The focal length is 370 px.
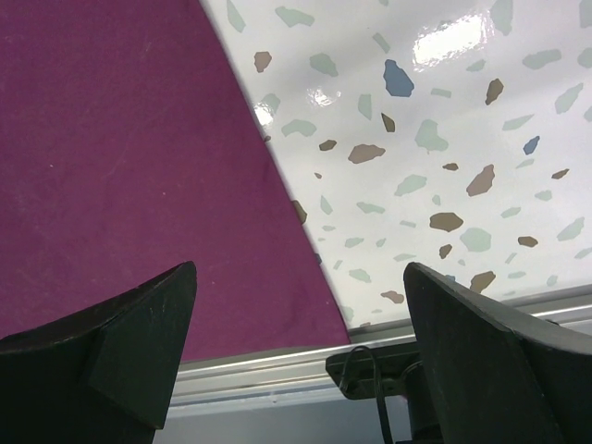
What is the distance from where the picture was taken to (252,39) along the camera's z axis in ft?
0.59

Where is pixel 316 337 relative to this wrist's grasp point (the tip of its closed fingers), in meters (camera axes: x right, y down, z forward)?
(0.013, 0.081, 0.179)

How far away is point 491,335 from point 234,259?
8.57 inches

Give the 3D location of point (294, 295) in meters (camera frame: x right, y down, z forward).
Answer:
(-0.007, 0.055, 0.297)

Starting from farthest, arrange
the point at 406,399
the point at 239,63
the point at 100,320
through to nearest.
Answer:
the point at 406,399 > the point at 239,63 > the point at 100,320

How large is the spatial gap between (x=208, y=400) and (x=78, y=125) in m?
0.34

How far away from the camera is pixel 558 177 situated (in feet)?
0.69

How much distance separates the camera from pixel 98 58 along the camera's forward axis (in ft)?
0.63

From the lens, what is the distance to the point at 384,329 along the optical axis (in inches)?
12.45

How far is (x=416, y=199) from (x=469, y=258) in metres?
0.07

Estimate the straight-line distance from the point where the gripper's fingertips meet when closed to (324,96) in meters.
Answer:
0.10

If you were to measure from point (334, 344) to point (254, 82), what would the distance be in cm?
23.9

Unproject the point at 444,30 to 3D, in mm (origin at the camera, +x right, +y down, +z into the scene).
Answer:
(67, -94, 170)

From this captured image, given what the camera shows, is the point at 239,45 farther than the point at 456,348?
Yes

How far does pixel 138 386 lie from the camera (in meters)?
0.10

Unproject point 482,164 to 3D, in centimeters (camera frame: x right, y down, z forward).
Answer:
(10.4, -3.7, 21.1)

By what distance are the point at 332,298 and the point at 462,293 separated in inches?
7.66

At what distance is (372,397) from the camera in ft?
1.20

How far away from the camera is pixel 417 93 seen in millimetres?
190

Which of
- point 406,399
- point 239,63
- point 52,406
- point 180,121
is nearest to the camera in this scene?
point 52,406

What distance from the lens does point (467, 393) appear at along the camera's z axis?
0.307 ft

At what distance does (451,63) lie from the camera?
0.18 m

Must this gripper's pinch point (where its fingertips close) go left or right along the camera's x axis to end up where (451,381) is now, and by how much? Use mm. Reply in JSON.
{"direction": "right", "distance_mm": 44}

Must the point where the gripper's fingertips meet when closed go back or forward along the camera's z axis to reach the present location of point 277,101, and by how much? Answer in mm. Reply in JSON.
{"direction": "forward", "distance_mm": 51}

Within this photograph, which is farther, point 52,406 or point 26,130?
point 26,130

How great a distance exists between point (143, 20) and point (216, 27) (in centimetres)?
3.6
